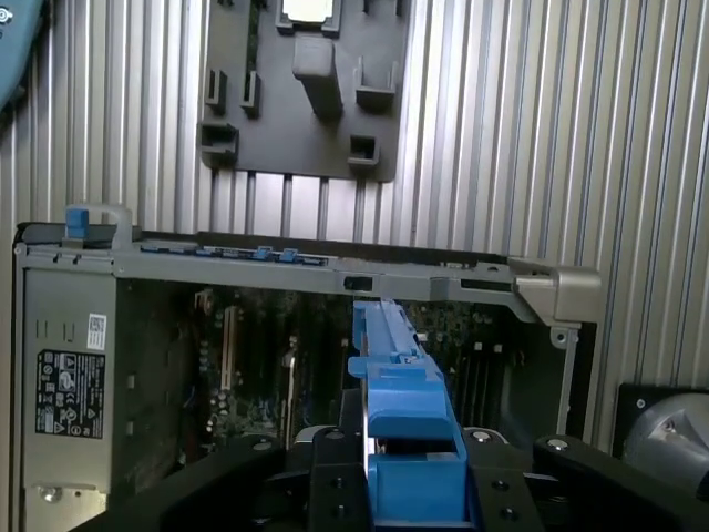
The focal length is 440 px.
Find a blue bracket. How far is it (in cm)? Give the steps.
Pixel: (414, 488)
Edges: (368, 419), (451, 405)
Size in pixels = sqrt((451 - 368)**2 + (419 - 405)**2) = 84 px
True size ~ 2.0 cm
Depth = focal length * true size / size in pixels = 440 * 2.0 / 84 = 10.5 cm
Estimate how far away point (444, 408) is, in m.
0.105
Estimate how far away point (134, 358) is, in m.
0.347
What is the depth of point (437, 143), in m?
0.463
